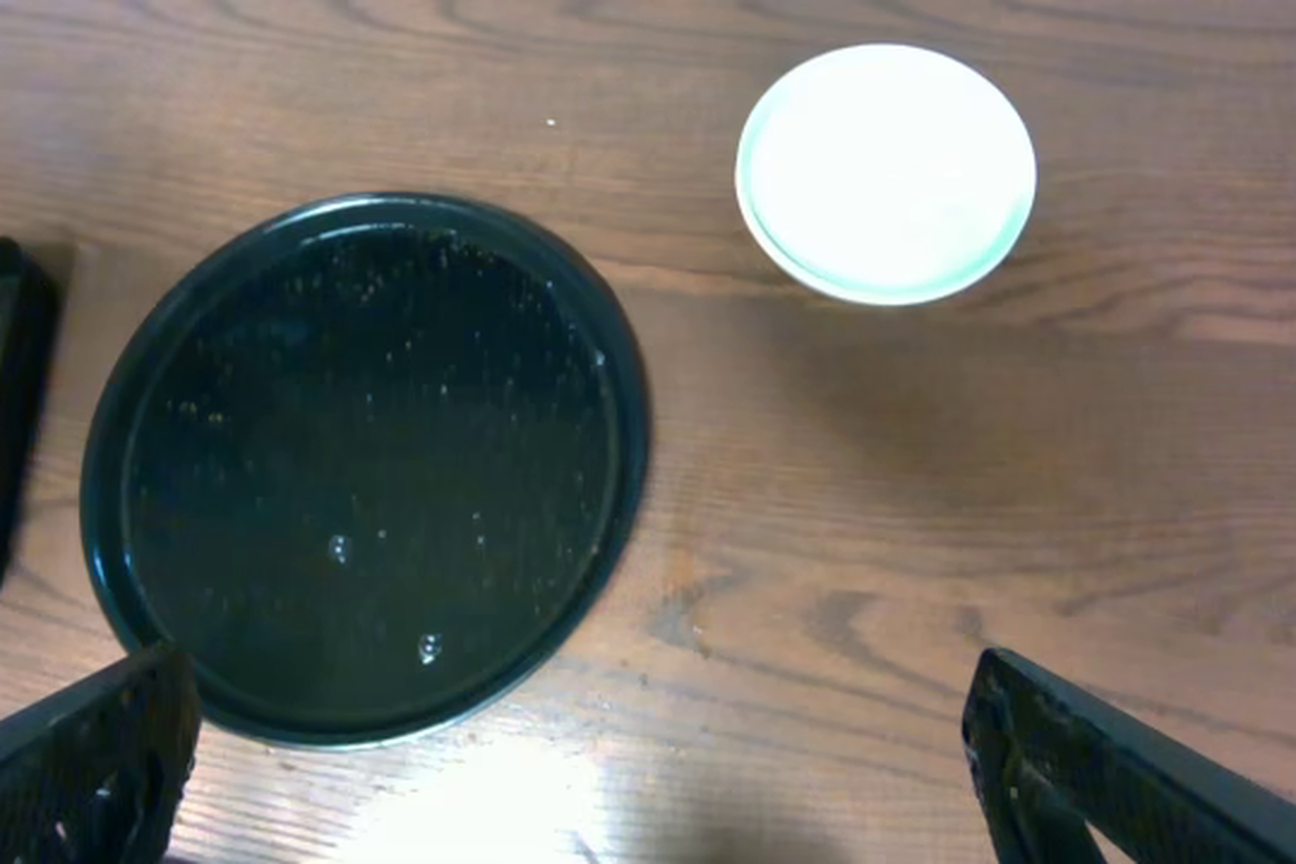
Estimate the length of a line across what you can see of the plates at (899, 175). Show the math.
Physical span ≈ 18.5 cm
Edges: (735, 175), (1035, 175)
Span in pixels = 1035 - 735 = 300 px
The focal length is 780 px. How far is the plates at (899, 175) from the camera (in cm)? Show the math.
Distance = focal length · physical span / span in pixels = 780 · 18.5 / 300 = 48.1 cm
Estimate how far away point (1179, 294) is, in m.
0.482
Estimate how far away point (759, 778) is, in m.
0.423
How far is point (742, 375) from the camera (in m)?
0.497
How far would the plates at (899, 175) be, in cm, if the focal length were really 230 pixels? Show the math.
Distance = focal length · physical span / span in pixels = 230 · 18.5 / 300 = 14.2 cm
